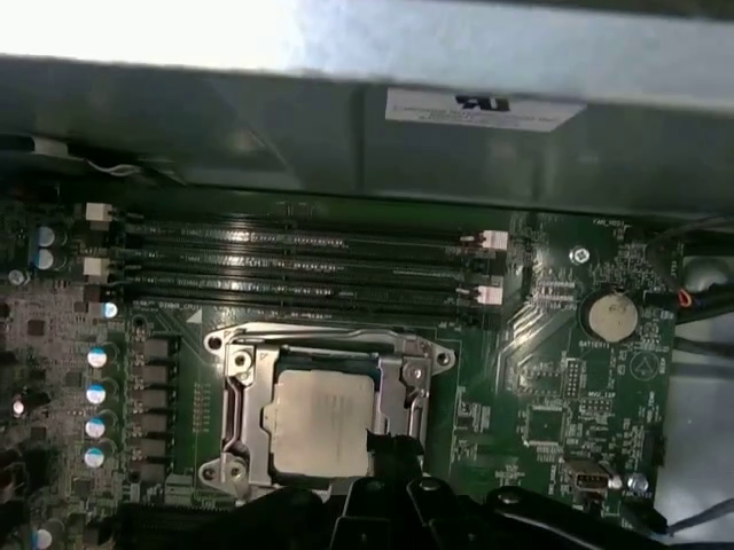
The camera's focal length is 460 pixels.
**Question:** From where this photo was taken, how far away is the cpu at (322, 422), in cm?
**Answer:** 18.3 centimeters.

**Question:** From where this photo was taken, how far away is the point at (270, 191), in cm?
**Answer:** 18.0 centimeters.

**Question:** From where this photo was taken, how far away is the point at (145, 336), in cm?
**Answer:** 18.8 centimeters.

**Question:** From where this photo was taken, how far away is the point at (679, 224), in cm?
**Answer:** 18.0 centimeters.

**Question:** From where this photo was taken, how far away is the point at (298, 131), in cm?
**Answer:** 9.9 centimeters.

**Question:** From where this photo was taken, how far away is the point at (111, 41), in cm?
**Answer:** 3.5 centimeters.

